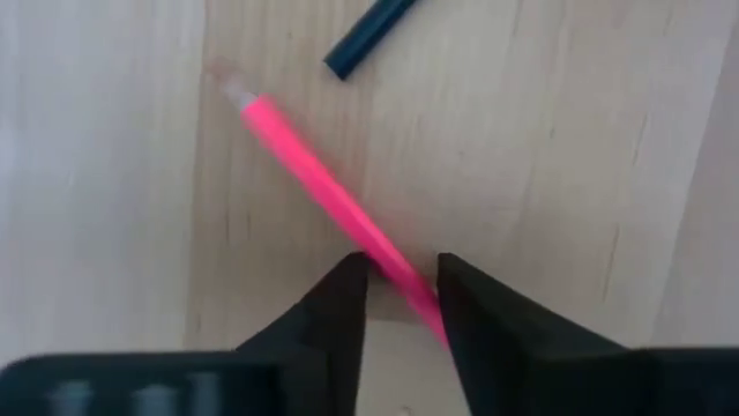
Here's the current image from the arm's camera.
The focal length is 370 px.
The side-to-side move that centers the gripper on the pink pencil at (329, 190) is 0.020 metres left.
